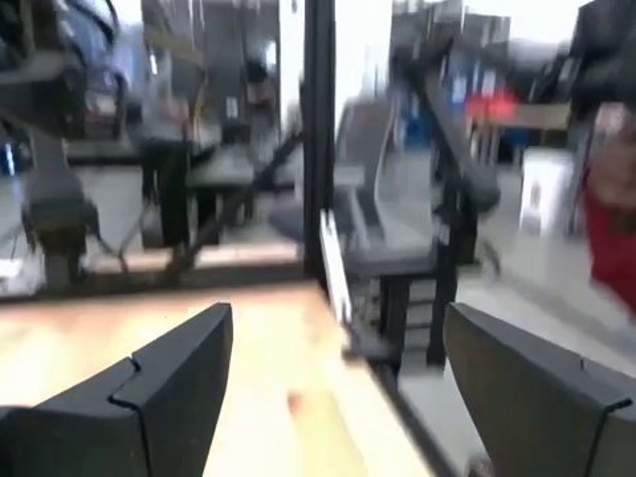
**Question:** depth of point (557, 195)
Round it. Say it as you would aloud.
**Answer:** Three hundred seventy-six centimetres.

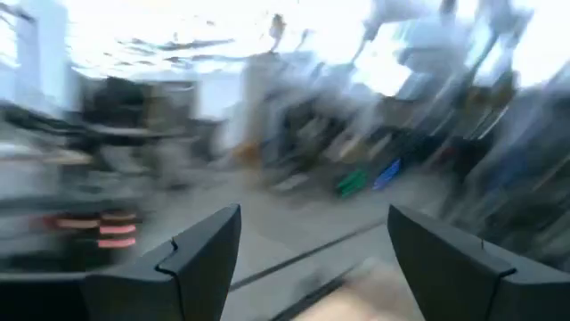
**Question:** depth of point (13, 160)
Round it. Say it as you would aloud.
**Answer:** Two hundred thirty centimetres.

